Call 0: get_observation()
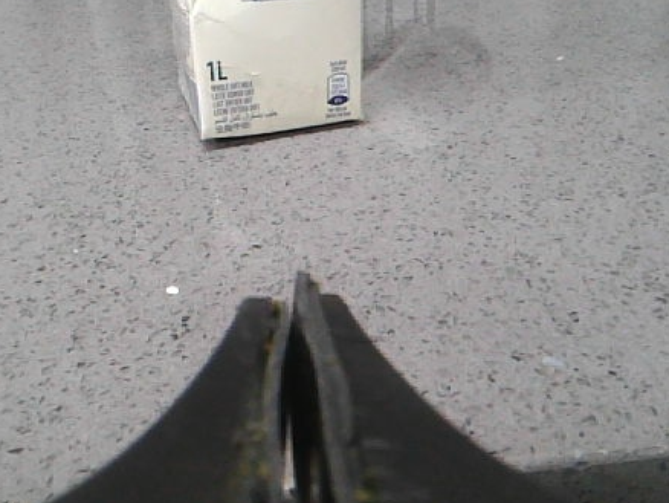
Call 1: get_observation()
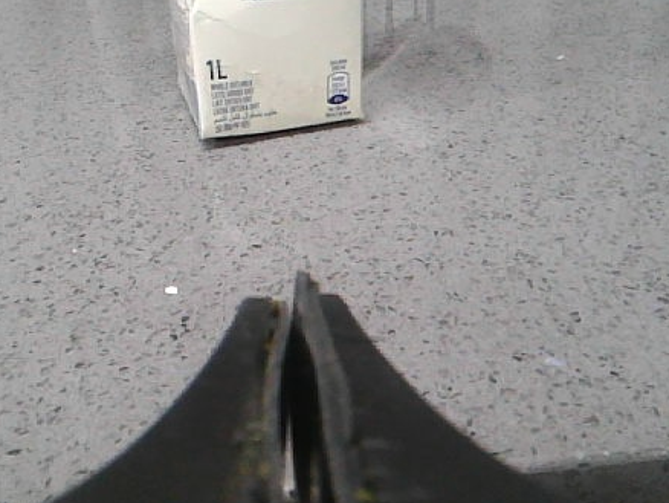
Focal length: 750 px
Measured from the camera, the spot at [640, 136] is 312 millimetres away.
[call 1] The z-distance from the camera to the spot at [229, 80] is 301 millimetres.
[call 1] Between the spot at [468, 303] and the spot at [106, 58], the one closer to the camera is the spot at [468, 303].
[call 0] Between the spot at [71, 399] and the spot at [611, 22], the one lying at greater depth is the spot at [611, 22].
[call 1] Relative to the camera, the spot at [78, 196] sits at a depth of 287 millimetres.
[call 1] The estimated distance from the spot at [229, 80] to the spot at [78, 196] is 76 millimetres.
